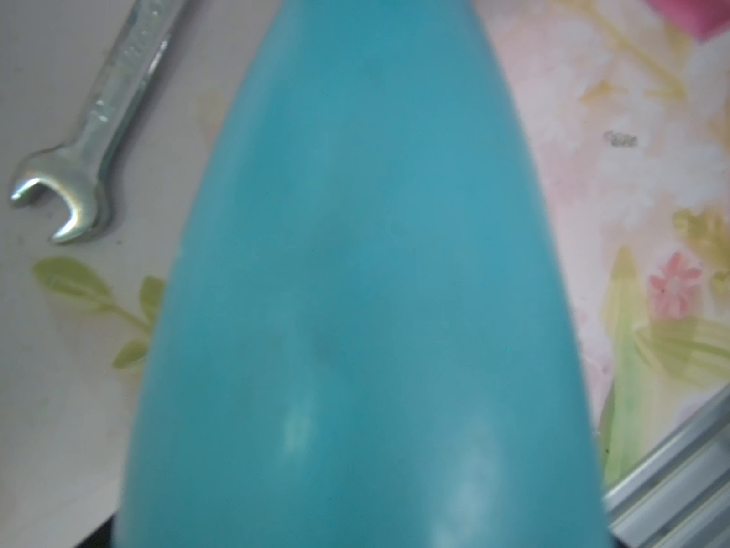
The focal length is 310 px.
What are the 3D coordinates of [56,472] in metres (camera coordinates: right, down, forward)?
(-0.115, 0.069, 0.109)

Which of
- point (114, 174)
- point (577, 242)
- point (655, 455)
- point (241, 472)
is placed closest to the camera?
point (241, 472)

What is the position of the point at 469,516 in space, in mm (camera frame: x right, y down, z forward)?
(26, 58, 82)

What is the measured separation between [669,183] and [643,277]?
3.9cm

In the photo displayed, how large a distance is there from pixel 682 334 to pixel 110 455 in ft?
0.830

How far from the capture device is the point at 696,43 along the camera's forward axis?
13.1cm

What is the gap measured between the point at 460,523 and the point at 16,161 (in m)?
0.165

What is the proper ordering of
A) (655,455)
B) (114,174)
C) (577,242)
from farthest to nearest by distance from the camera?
(655,455), (577,242), (114,174)

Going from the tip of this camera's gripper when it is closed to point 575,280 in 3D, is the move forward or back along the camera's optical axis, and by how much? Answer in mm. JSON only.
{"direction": "forward", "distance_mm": 42}

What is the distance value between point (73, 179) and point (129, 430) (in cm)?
8.6

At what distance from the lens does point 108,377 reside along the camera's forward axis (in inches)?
4.22

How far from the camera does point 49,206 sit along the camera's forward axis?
94mm

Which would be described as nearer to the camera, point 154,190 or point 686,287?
point 154,190

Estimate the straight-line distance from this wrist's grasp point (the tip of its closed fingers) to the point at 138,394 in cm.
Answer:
8.0

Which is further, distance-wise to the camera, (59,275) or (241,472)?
(59,275)

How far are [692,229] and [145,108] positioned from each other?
226mm

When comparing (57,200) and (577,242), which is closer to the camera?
(57,200)

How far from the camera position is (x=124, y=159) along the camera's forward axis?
3.81 inches

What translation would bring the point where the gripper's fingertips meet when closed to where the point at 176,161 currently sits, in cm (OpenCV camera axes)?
(-5.9, -8.4, 0.4)

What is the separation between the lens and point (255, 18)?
3.84 inches

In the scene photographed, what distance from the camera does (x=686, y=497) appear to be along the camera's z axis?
17.4cm

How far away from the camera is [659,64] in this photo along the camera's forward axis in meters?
0.129

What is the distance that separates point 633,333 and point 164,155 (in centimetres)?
20.7

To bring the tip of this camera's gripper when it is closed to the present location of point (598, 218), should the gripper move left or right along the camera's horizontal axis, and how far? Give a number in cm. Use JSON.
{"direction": "right", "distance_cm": 10.4}

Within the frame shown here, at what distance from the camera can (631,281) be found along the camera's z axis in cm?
14.4

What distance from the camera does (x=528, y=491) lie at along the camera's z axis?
0.351 feet

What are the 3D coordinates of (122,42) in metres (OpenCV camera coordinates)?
(-0.076, -0.068, 0.091)
